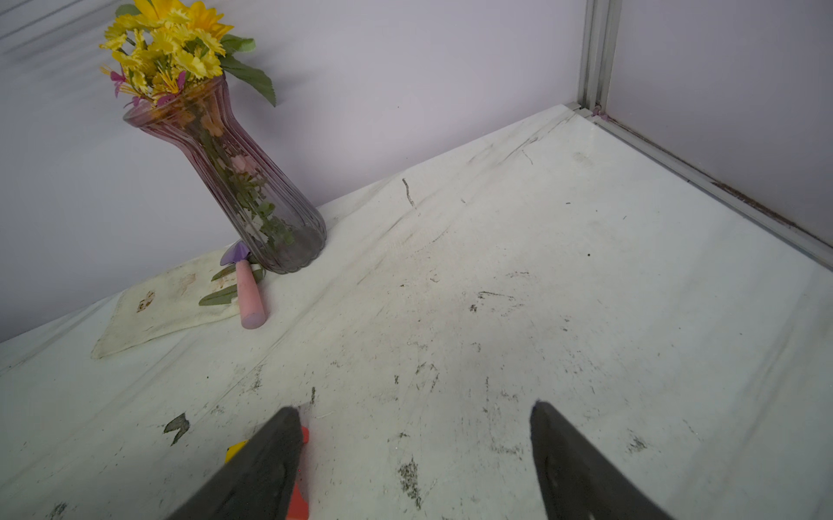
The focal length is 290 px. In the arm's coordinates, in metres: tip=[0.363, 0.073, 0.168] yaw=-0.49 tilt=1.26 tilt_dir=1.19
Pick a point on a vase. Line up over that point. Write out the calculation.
Vase: at (276, 221)
Where the gripper would land: (483, 491)
Gap right in the image ≈ -0.194 m
Gap up in the image ≈ 0.245 m
Image right, in the arm's axes = (cos(yaw), sin(yaw)) = (cos(-0.49), sin(-0.49)) = (0.882, -0.471)
Image up, in the arm's axes = (-sin(yaw), cos(yaw)) = (0.471, 0.882)
Move = gap right × image right + gap up × image up = -0.194 × (0.882, -0.471) + 0.245 × (0.471, 0.882) = (-0.056, 0.307) m
Goal = tip + move = (0.363, 0.073) + (-0.056, 0.307) = (0.307, 0.380) m
Distance to move = √((-0.056)² + 0.307²) = 0.312 m
Lined up before moving (within 0.02 m)? 0.312 ≥ 0.02, so no
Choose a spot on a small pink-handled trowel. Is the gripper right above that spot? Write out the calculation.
Small pink-handled trowel: at (253, 315)
Where the gripper would land: (483, 491)
Gap right in the image ≈ -0.234 m
Gap up in the image ≈ 0.161 m
Image right, in the arm's axes = (cos(yaw), sin(yaw)) = (cos(-0.49), sin(-0.49)) = (0.882, -0.471)
Image up, in the arm's axes = (-sin(yaw), cos(yaw)) = (0.471, 0.882)
Move = gap right × image right + gap up × image up = -0.234 × (0.882, -0.471) + 0.161 × (0.471, 0.882) = (-0.131, 0.252) m
Goal = tip + move = (0.363, 0.073) + (-0.131, 0.252) = (0.232, 0.325) m
Distance to move = √((-0.131)² + 0.252²) = 0.284 m
Lined up (within 0.02 m)? 0.284 ≥ 0.02, so no
